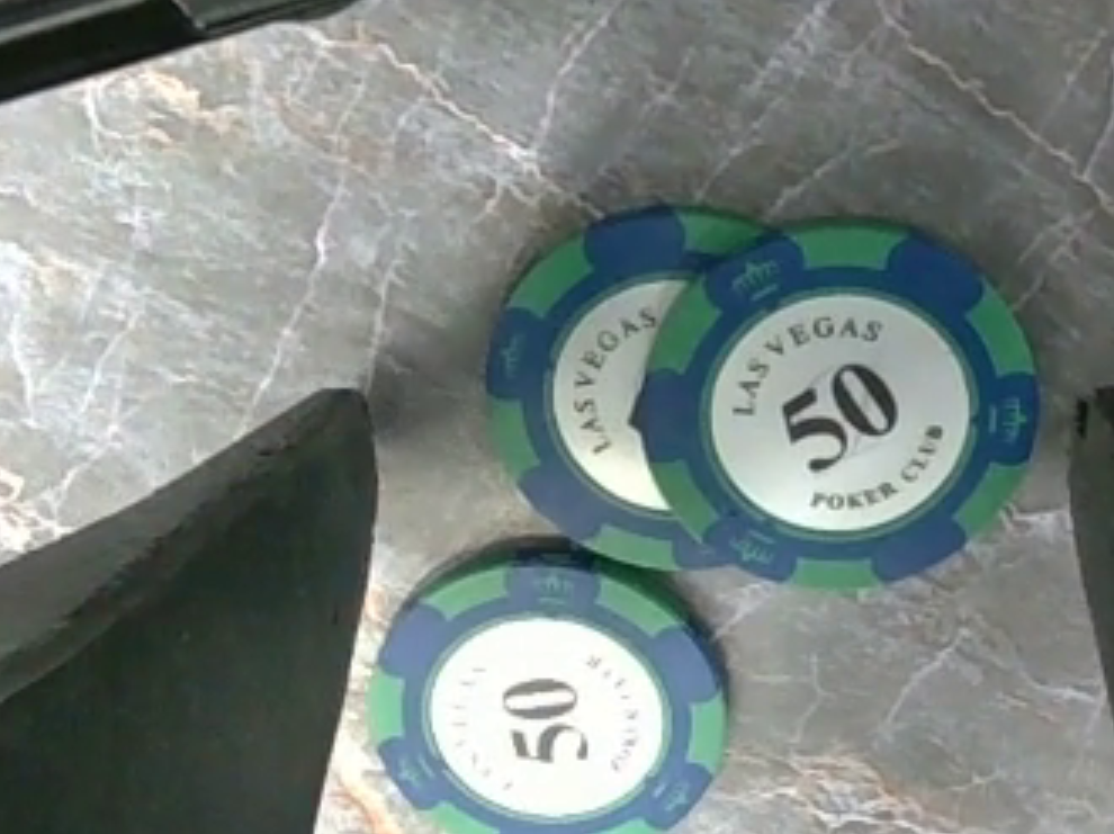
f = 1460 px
To grasp the chip at (835,417), the gripper must open about 40 mm.
In camera coordinates, the chip at (835,417) has a depth of 147 mm.
